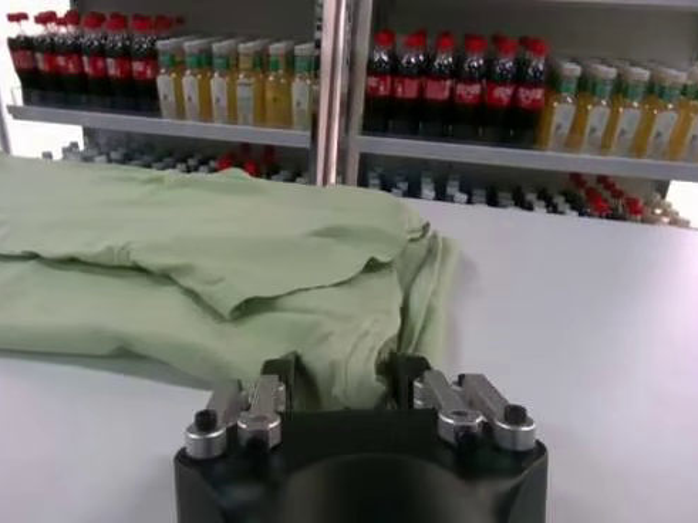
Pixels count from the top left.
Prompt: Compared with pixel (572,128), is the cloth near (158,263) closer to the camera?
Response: Yes.

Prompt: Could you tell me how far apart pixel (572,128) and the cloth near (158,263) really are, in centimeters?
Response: 107.9

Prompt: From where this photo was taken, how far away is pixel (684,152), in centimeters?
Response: 108.5

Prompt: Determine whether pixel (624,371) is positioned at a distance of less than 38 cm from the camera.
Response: Yes.

